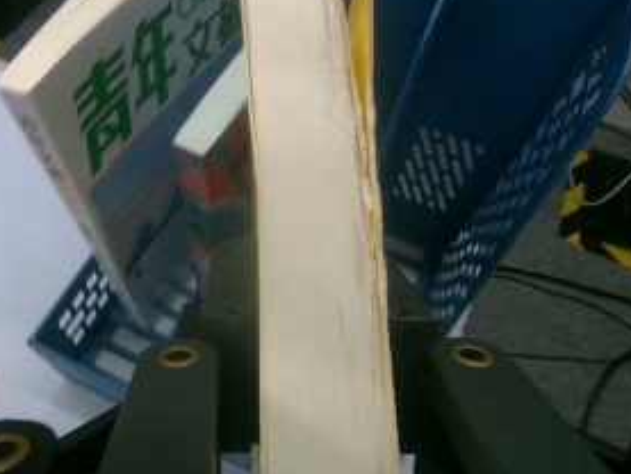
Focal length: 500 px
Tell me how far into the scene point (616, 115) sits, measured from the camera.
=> About 1610 mm from the camera.
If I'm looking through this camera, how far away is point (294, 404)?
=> I'd estimate 68 mm.
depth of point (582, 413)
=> About 1124 mm.
